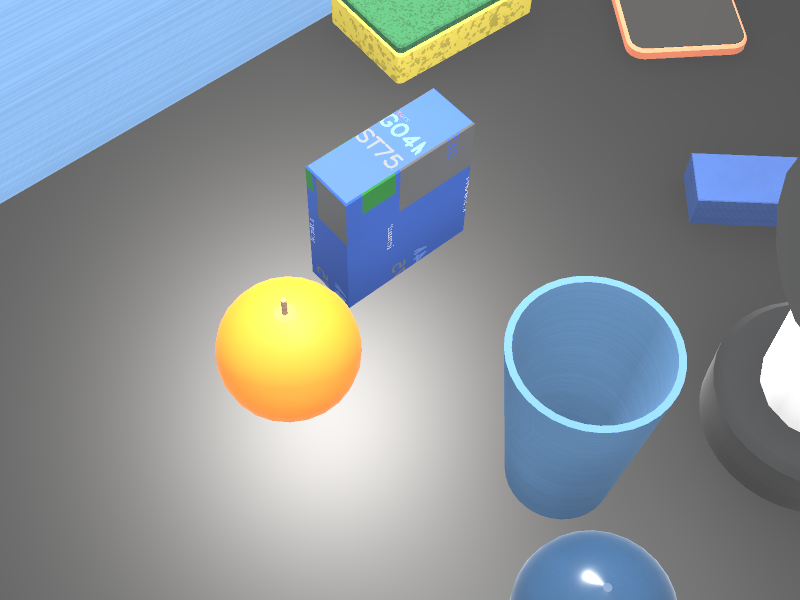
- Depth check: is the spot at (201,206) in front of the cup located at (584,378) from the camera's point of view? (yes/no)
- No.
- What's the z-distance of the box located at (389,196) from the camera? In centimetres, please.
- 52.7 centimeters.
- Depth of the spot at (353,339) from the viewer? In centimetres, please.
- 51.5 centimeters.
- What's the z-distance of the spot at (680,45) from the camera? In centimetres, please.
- 67.1 centimeters.
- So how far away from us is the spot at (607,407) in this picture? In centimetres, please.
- 51.3 centimeters.
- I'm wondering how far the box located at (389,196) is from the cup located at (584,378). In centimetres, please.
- 11.9 centimeters.
